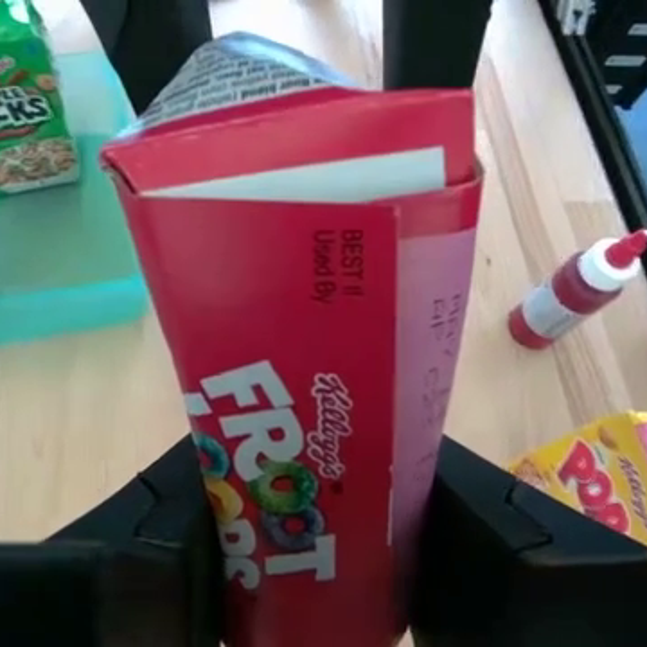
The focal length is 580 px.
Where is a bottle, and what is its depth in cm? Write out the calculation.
Pixel: (592, 277)
Endpoints: (566, 262), (599, 308)
Size in pixels = sqrt((599 - 566)**2 + (308 - 262)**2) = 57 px
True size ~ 3.3 cm
Depth = focal length * true size / size in pixels = 580 * 3.3 / 57 = 33.6 cm
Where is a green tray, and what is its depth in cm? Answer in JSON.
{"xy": [24, 257], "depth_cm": 40.4}
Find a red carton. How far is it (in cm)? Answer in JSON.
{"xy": [301, 180], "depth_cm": 5.8}
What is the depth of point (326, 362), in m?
0.062
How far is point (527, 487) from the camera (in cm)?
7.3
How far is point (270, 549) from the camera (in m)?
0.072
